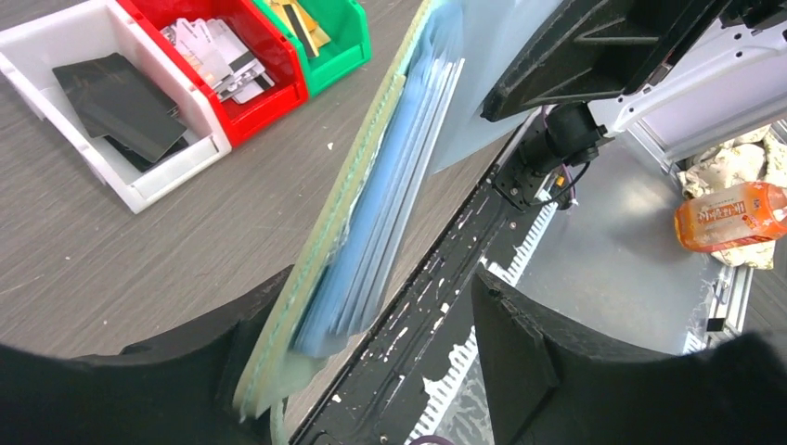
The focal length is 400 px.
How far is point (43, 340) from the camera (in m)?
0.36
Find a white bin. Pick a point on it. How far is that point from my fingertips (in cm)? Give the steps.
Where the fingertips would meet: pixel (386, 273), depth ≈ 14.9 cm
White bin: pixel (88, 31), depth ≈ 39.6 cm
Forward = object depth − fingertip depth = 39.6 − 14.9 = 24.7 cm
Right of the fingertips ≈ -30.1 cm
Down from the fingertips ≈ -21.1 cm
Straight-line distance = √(forward² + right² + down²) = √(24.7² + (-30.1)² + (-21.1)²) = 44.3 cm
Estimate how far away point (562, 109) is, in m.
0.56
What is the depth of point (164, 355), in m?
0.07
